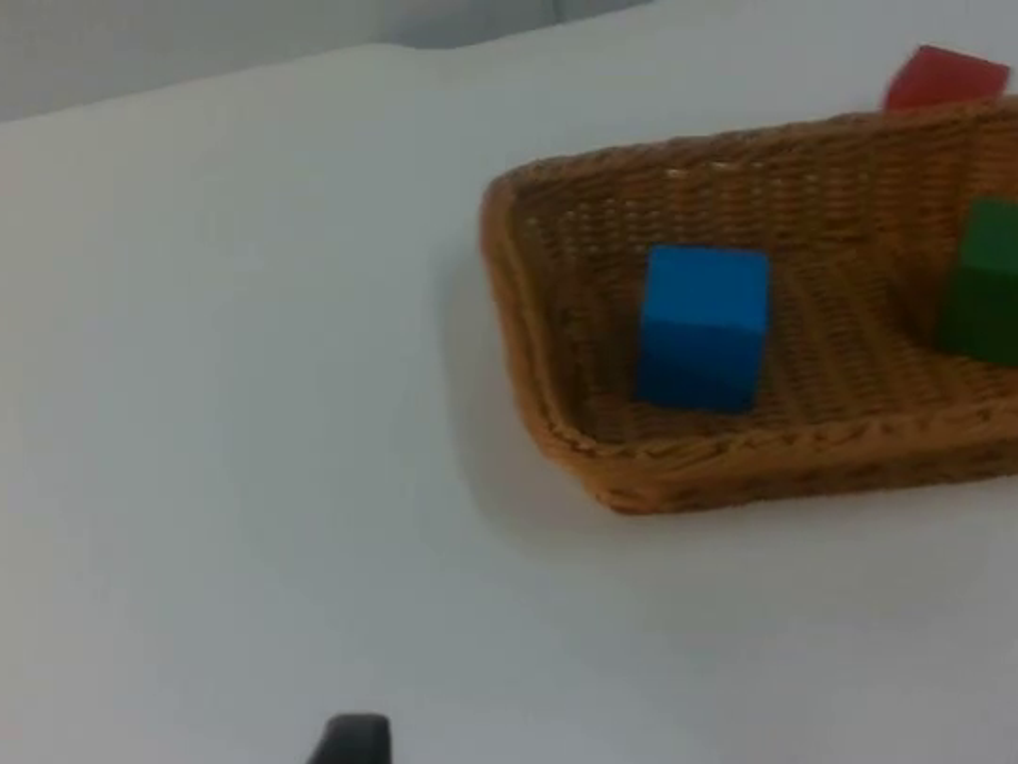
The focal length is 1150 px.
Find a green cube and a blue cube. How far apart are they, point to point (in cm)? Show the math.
Green cube: pixel (977, 321), depth ≈ 50.5 cm
Blue cube: pixel (706, 293), depth ≈ 48.6 cm
Gap across the image ≈ 12.2 cm
Depth gap = 50.5 - 48.6 = 1.9 cm
Total distance = sqrt(gap across the image^2 + depth gap^2) = sqrt(12.2^2 + 1.9^2) = 12.3 cm
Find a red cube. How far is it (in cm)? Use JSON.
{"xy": [935, 76], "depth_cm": 59.5}
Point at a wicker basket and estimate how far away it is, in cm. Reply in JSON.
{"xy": [856, 199], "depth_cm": 56.4}
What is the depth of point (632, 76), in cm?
70.5
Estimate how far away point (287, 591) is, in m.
0.48
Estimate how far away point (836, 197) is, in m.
0.56
